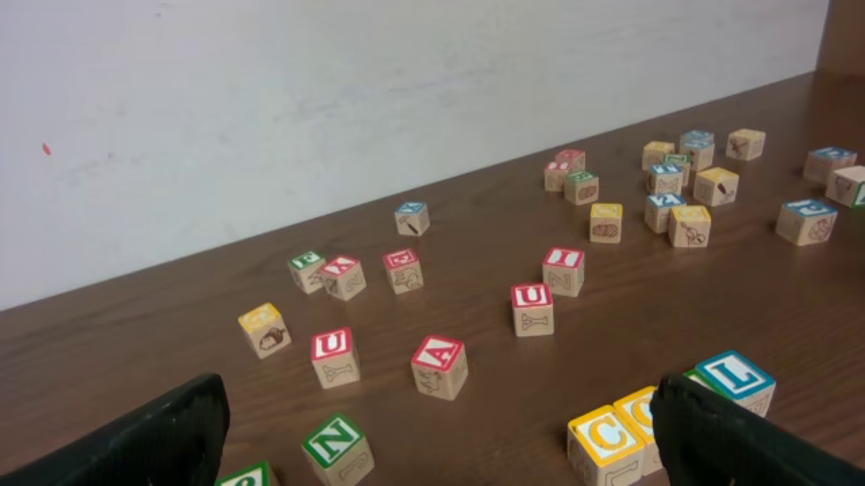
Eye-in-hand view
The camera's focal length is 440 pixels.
With the gripper as reference, the green block at (329, 443) sits to the left.
Pointing the TCP at the green block at (329, 443) means moving it in the image down.
Along the gripper's pointing direction, the green block at (329, 443) lies ahead of the fingertips by 10.7 cm.
The along-axis distance from the fingertips to the cube at (439, 362) works out to 16.1 cm.
The left-right offset of the cube at (439, 362) with respect to the end effector is 0.4 cm to the right.
